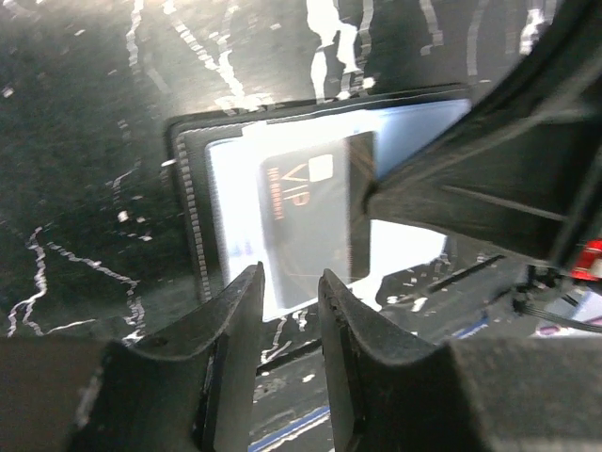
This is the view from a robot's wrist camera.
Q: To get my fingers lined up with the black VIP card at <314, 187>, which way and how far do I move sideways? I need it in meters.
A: 0.011m to the right.
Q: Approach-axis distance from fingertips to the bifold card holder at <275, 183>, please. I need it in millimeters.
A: 33mm.
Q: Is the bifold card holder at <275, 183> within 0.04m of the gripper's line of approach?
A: Yes.
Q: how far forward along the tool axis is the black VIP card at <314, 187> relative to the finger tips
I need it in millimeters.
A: 37mm.
